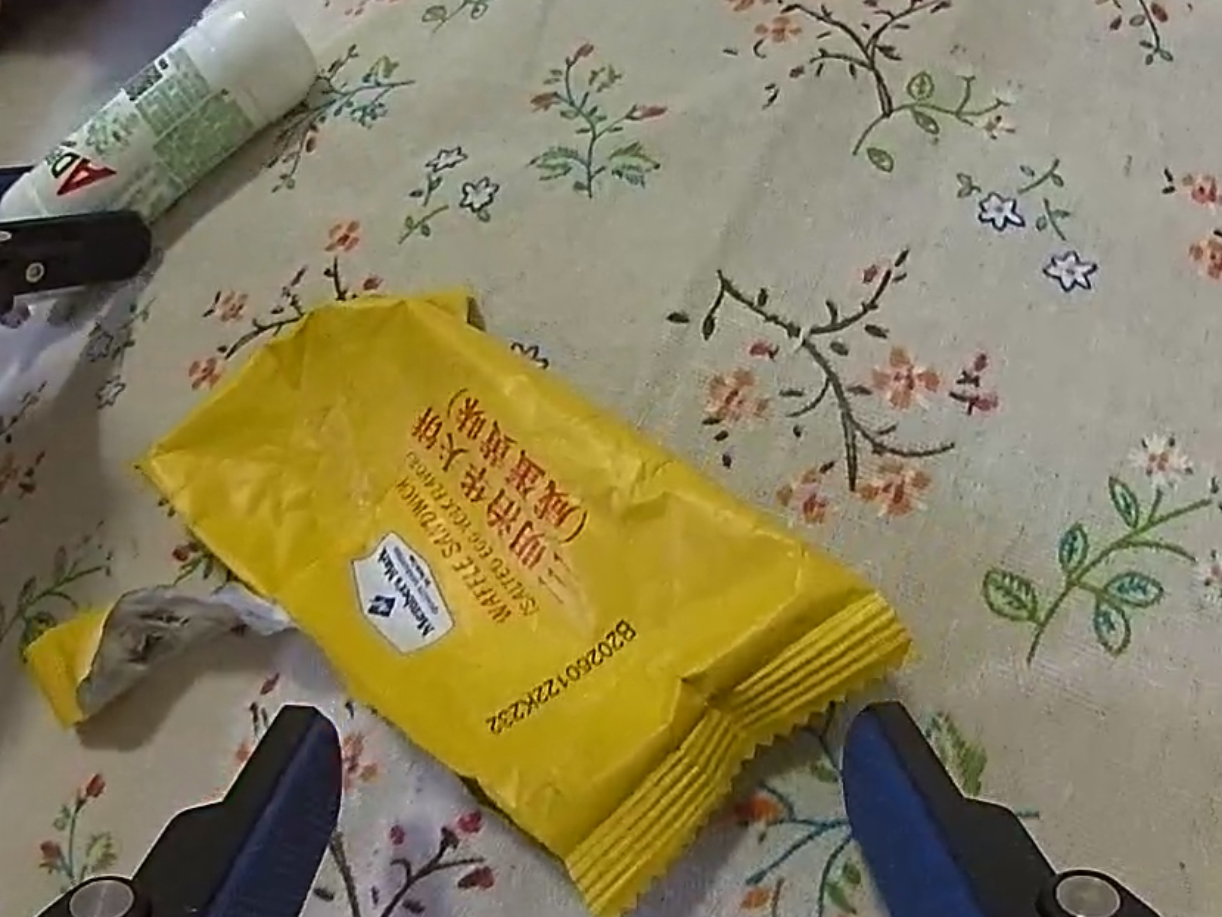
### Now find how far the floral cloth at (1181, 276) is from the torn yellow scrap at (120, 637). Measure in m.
0.208 meters.

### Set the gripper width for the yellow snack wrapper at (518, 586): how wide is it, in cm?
5.7 centimeters.

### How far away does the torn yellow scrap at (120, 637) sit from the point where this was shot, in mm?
154 millimeters.

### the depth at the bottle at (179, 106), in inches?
8.0 inches.

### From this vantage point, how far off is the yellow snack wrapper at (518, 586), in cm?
13.0 centimeters.

